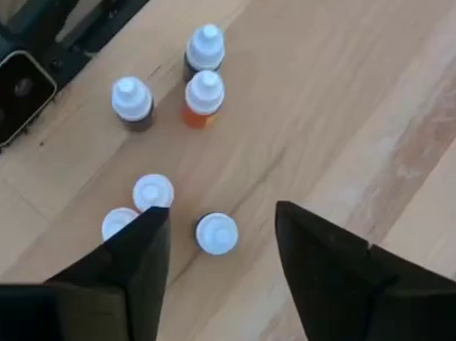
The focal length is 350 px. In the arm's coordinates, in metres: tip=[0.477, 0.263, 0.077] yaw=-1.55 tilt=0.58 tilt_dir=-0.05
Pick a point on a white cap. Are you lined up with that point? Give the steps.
White cap: pixel (216, 228)
Spot straight below the gripper: (213, 218)
Error right in the picture ≈ 0.001 m
Error up in the picture ≈ -0.004 m
Picture right, in the arm's axes = (cos(yaw), sin(yaw)) = (cos(-1.55), sin(-1.55)) = (0.021, -1.000)
Picture up, in the arm's axes = (-sin(yaw), cos(yaw)) = (1.000, 0.021)
Move = error right · picture right + error up · picture up = 0.001 · (0.021, -1.000) + (-0.004) · (1.000, 0.021) = (-0.004, -0.001) m
Target = tip + move = (0.477, 0.263) + (-0.004, -0.001) = (0.473, 0.262) m
Distance to move = √((-0.004)² + (-0.001)²) = 0.004 m
Lined up (within 0.02 m)? 0.004 < 0.02, so yes
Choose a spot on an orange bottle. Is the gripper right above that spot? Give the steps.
Orange bottle: pixel (204, 94)
Spot straight below the gripper: (213, 218)
Error right in the picture ≈ -0.004 m
Error up in the picture ≈ 0.052 m
Picture right, in the arm's axes = (cos(yaw), sin(yaw)) = (cos(-1.55), sin(-1.55)) = (0.021, -1.000)
Picture up, in the arm's axes = (-sin(yaw), cos(yaw)) = (1.000, 0.021)
Move = error right · picture right + error up · picture up = -0.004 · (0.021, -1.000) + 0.052 · (1.000, 0.021) = (0.052, 0.005) m
Target = tip + move = (0.477, 0.263) + (0.052, 0.005) = (0.529, 0.268) m
Distance to move = √(0.052² + 0.005²) = 0.052 m
Lined up (within 0.02 m)? 0.052 ≥ 0.02, so no
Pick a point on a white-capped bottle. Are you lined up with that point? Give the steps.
White-capped bottle: pixel (204, 55)
Spot straight below the gripper: (213, 218)
Error right in the picture ≈ -0.004 m
Error up in the picture ≈ 0.070 m
Picture right, in the arm's axes = (cos(yaw), sin(yaw)) = (cos(-1.55), sin(-1.55)) = (0.021, -1.000)
Picture up, in the arm's axes = (-sin(yaw), cos(yaw)) = (1.000, 0.021)
Move = error right · picture right + error up · picture up = -0.004 · (0.021, -1.000) + 0.070 · (1.000, 0.021) = (0.070, 0.005) m
Target = tip + move = (0.477, 0.263) + (0.070, 0.005) = (0.547, 0.268) m
Distance to move = √(0.070² + 0.005²) = 0.070 m
Lined up (within 0.02 m)? 0.070 ≥ 0.02, so no
